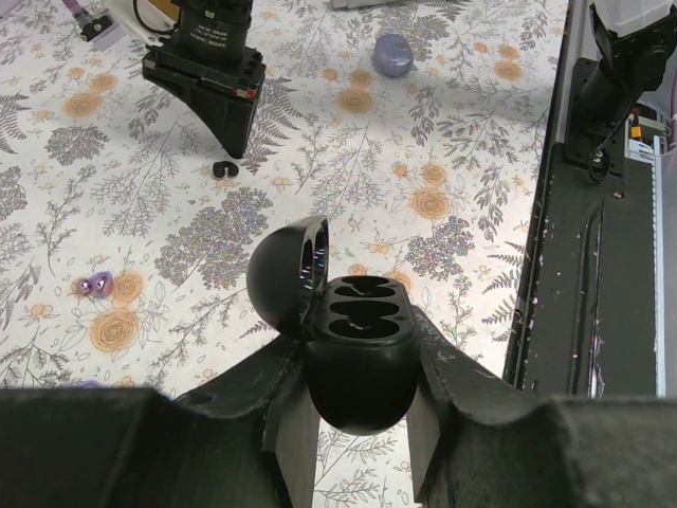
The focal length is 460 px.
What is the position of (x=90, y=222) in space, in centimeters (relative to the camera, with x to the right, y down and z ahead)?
(-24.2, -3.0, 46.1)

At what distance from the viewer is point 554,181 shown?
50.4 cm

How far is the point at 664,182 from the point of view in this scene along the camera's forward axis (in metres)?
0.51

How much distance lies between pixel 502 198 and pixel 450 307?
0.497 feet

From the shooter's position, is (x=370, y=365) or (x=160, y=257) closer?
(x=370, y=365)

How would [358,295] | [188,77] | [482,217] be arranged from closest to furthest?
[358,295], [188,77], [482,217]

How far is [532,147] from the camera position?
0.53 meters

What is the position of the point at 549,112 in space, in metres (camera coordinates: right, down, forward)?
(0.271, -0.181, 0.565)

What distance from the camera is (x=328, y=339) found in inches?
3.96

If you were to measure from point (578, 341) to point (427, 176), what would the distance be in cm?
23.0

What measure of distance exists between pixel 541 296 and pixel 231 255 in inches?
11.99

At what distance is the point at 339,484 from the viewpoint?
349mm

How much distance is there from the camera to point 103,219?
1.522 ft

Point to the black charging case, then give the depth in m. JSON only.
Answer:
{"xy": [362, 395], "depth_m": 0.090}

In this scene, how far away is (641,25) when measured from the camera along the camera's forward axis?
16.46 inches

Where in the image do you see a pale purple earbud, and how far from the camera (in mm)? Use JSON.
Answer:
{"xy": [94, 282], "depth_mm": 426}

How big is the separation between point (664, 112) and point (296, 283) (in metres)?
0.66

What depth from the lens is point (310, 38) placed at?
2.026 ft

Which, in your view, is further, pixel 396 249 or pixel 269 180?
pixel 269 180
